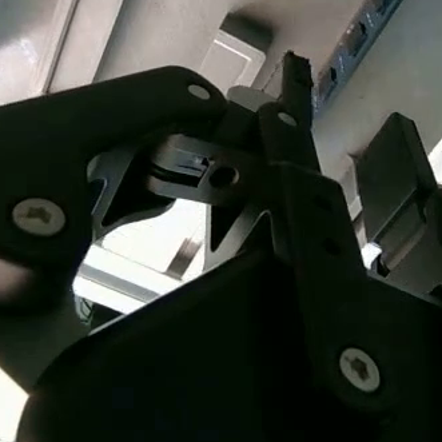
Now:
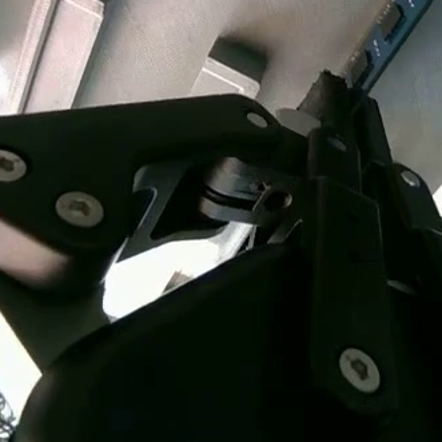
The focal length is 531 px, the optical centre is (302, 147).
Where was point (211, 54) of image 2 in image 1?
[222, 27]
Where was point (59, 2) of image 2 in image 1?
out of view
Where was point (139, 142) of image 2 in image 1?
moved
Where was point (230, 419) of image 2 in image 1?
on the gripper
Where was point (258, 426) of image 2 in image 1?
on the gripper
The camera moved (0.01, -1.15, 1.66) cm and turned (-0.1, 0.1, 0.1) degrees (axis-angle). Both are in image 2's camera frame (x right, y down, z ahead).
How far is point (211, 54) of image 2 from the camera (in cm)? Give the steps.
Same point in image 1: (222, 27)
Lens distortion: small
With the camera's turn undone = (222, 27) rotated by (0.1, -0.1, -0.1) degrees = (221, 26)
Parallax in y = 26 - 54 = -28 px
Pixels from centre = 26 - 147 = -121 px
Depth = (focal length * move down - pixels from centre * move ahead) / parallax = (531 * (-1.15) - (-121) * 1.66) / (-28) = (-610.65 - (-200.86)) / (-28) = -409.79 / (-28) = 14.6 cm
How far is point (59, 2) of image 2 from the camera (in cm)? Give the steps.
Same point in image 1: out of view, so can't triangulate
Estimated depth ~ 14.3 cm
